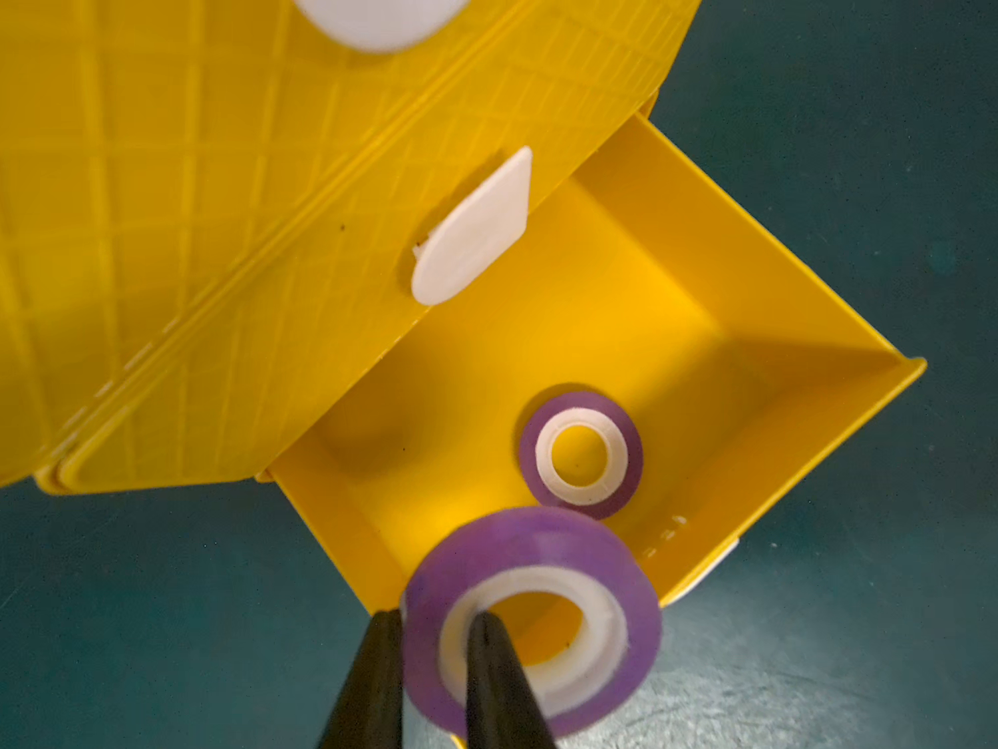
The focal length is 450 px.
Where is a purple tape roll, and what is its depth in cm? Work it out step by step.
Pixel: (579, 409)
Endpoints: (521, 436), (642, 468)
Span in the image = sqrt((642 - 521)^2 + (468 - 436)^2) = 125 px
Actual span ≈ 5.2 cm
Distance from the camera = focal length * actual span / span in the image = 450 * 5.2 / 125 = 18.7 cm
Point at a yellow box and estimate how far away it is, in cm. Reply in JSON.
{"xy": [646, 297], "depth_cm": 20.5}
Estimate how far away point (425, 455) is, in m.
0.207
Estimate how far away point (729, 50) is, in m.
0.222
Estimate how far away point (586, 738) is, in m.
0.185
